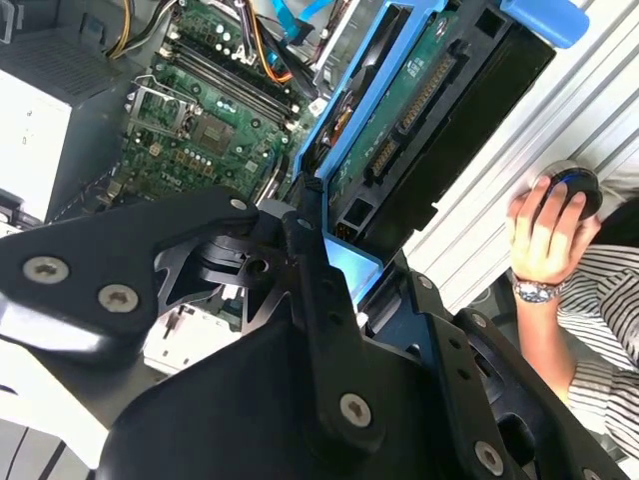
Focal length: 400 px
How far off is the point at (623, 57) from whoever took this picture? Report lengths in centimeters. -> 42.2
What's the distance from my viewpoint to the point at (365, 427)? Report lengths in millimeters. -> 62
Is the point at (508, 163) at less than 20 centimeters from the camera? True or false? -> false
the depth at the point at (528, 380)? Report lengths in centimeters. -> 9.8
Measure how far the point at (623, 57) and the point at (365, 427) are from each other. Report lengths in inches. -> 20.9
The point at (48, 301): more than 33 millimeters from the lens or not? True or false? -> true
